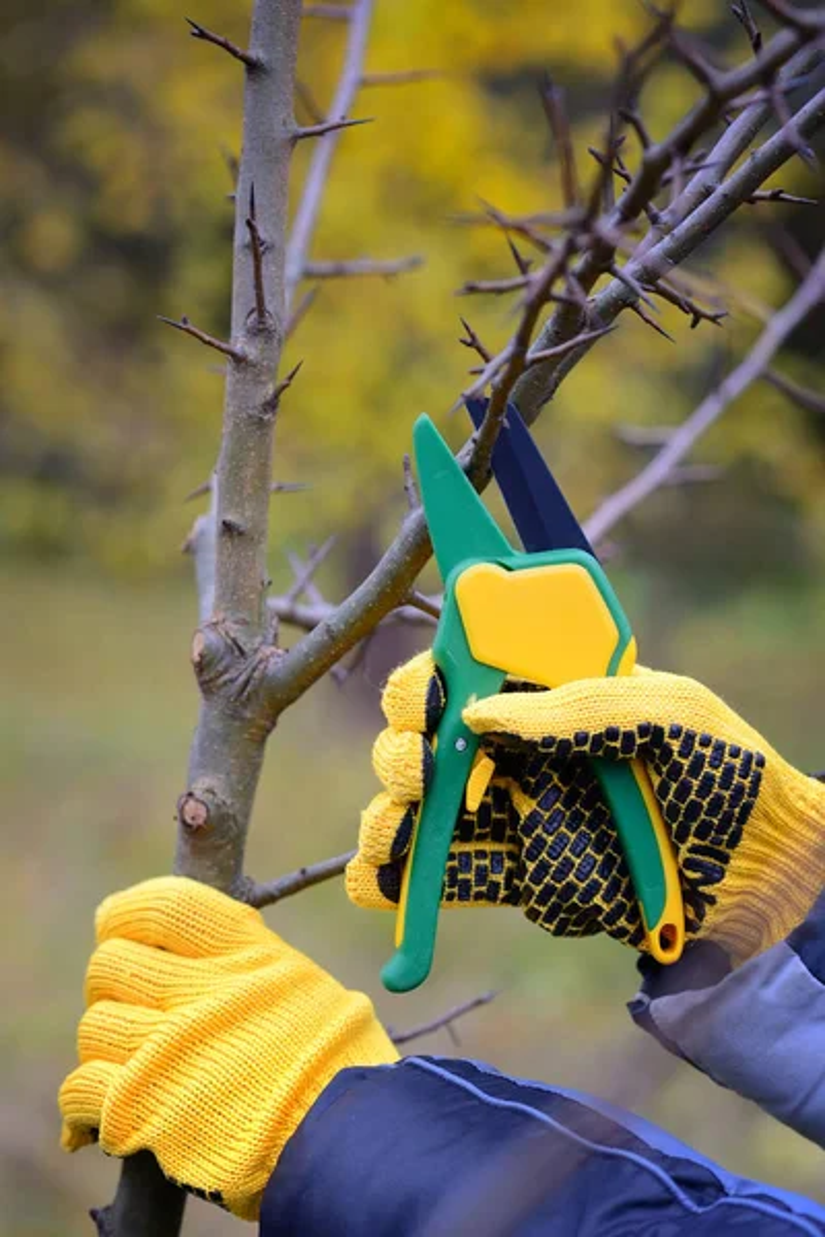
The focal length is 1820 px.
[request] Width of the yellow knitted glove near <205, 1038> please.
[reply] 107 millimetres
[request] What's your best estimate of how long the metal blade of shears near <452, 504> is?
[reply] 48 millimetres
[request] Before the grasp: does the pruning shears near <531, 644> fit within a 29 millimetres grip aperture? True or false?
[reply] False
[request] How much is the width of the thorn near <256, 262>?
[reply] 4 millimetres
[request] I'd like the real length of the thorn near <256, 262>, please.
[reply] 52 millimetres
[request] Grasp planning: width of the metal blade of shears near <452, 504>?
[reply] 18 millimetres
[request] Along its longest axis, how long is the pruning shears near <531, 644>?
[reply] 189 millimetres
